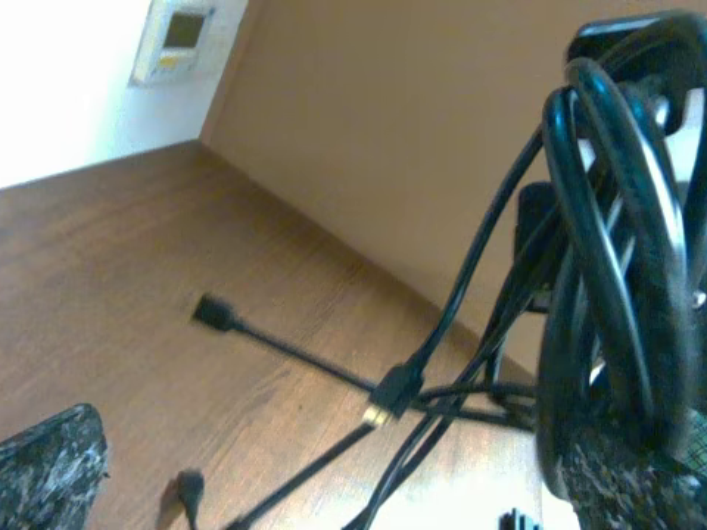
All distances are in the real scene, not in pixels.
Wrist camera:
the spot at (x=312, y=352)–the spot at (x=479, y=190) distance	0.398 m.
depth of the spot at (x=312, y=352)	0.637 m.
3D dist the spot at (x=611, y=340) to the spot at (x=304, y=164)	0.840 m.
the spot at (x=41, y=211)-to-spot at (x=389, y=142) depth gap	0.245 m.
